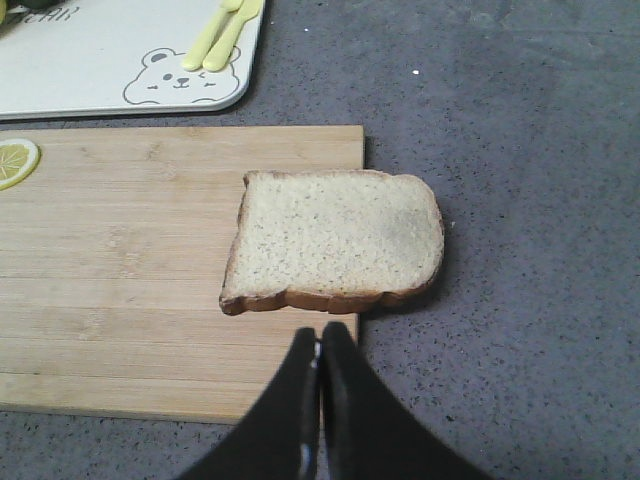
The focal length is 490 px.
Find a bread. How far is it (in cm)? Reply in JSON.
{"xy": [330, 240], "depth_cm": 32.0}
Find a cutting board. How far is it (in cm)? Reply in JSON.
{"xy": [118, 229], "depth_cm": 36.2}
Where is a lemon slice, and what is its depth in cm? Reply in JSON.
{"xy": [18, 152], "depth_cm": 41.4}
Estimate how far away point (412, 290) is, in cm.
29.2
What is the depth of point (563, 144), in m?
0.393
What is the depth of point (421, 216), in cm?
32.5
